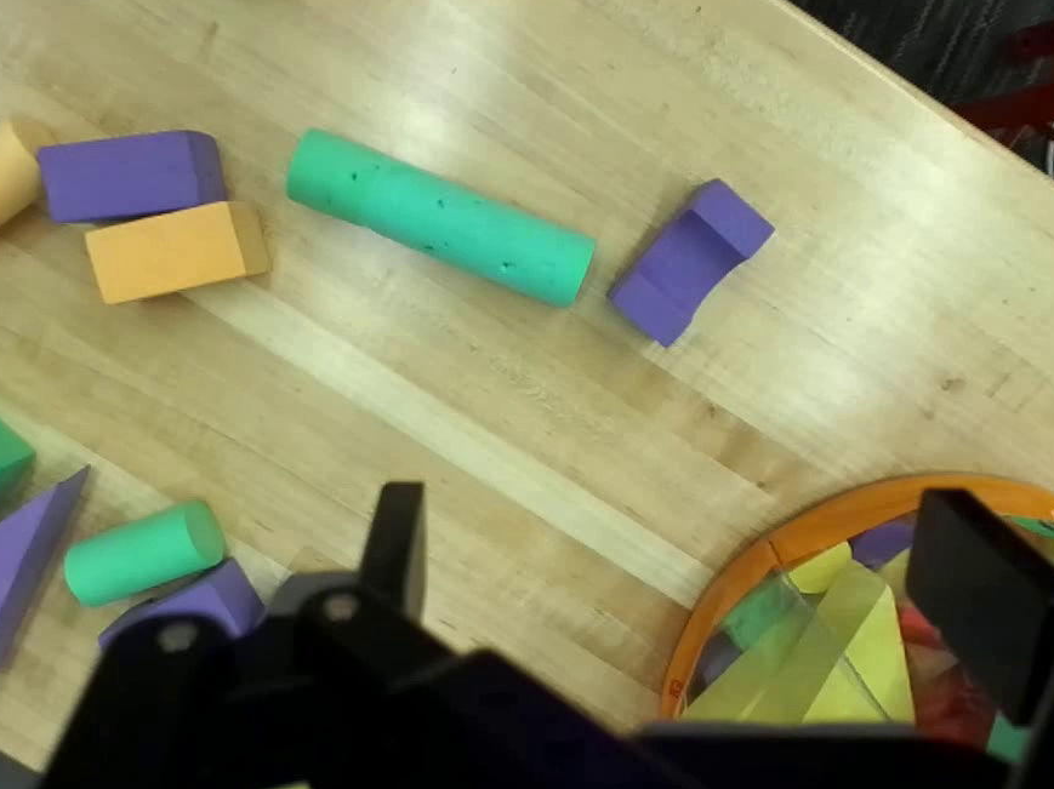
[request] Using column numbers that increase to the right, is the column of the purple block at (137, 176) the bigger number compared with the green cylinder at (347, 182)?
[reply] no
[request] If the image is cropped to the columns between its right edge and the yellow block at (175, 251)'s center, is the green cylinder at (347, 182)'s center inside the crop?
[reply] yes
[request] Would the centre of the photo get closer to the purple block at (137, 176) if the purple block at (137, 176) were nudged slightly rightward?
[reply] yes
